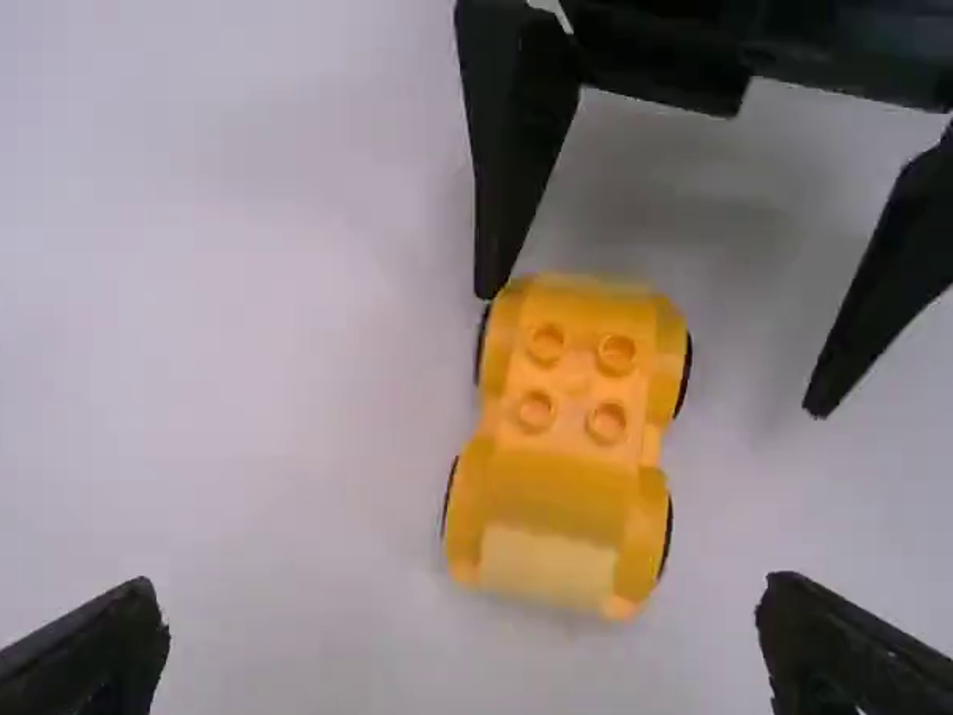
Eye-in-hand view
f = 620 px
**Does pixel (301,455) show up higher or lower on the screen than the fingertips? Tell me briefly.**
In the image, pixel (301,455) appears higher than the fingertips.

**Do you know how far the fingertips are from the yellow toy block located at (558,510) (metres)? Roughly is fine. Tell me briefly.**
The yellow toy block is 0.06 m away.

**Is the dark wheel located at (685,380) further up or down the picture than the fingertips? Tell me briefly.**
In the picture, the dark wheel located at (685,380) appears further up.

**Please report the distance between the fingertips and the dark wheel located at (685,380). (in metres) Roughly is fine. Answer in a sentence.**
The fingertips are 0.10 m from the dark wheel located at (685,380).

